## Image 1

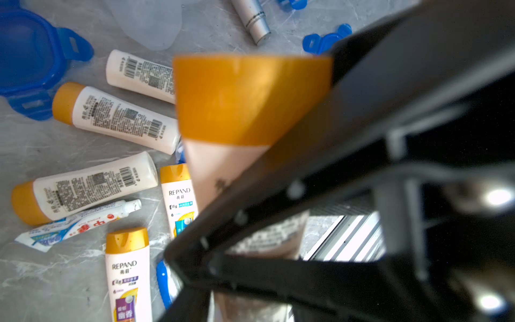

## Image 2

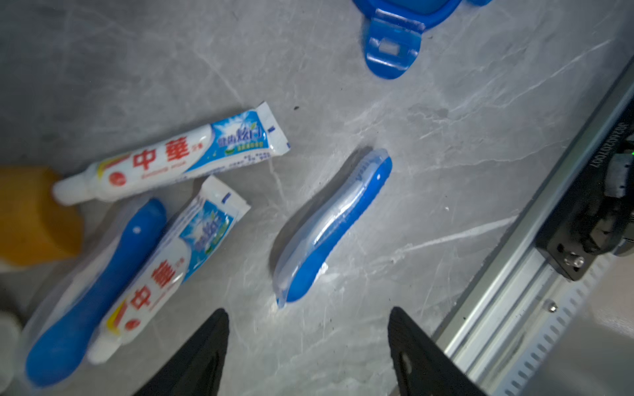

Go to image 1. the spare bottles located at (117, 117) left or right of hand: Left.
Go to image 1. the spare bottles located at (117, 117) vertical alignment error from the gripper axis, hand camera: Up: 0.04 metres.
